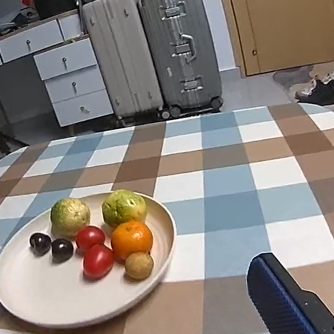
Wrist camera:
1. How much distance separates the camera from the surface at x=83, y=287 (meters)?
around 0.313 m
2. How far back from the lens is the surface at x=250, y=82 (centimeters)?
around 228.2 cm
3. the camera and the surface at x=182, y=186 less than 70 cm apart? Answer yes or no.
yes
